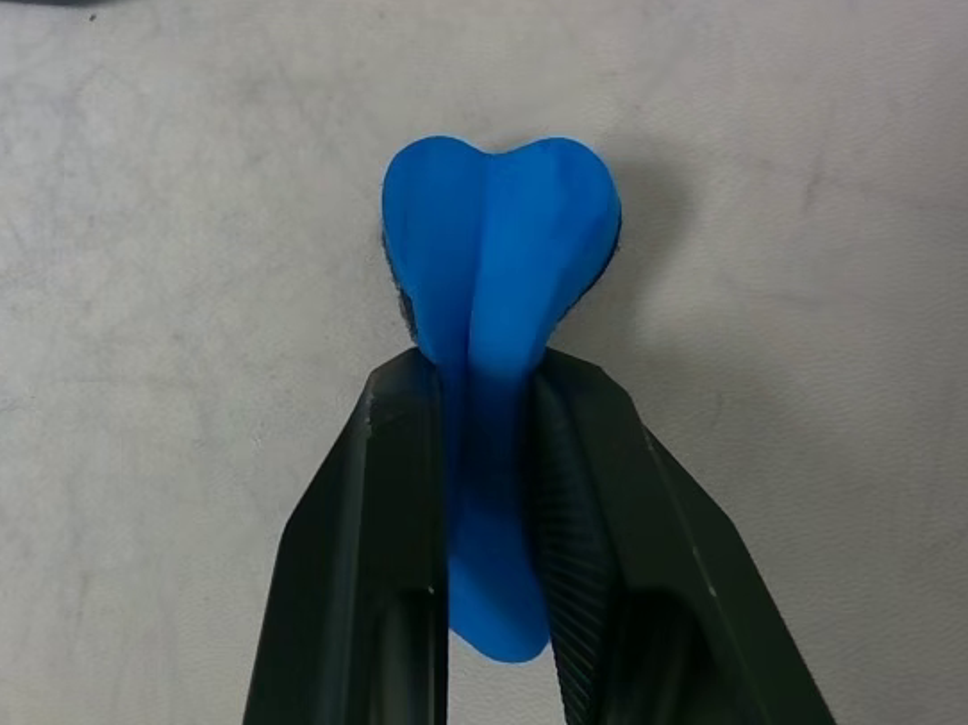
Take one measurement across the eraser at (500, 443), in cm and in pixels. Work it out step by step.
Real size ≈ 6.7 cm
Edge pixels: (500, 154), (500, 659)
Size in the image = 659 - 154 = 505 px
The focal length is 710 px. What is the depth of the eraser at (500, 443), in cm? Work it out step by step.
Depth = focal length · real size / size in the image = 710 · 6.7 / 505 = 9.4 cm
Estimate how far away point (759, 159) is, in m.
0.115
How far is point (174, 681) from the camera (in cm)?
11.5
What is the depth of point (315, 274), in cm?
11.9
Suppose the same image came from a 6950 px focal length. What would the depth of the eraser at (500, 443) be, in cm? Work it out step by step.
Depth = focal length · real size / size in the image = 6950 · 6.7 / 505 = 92.2 cm
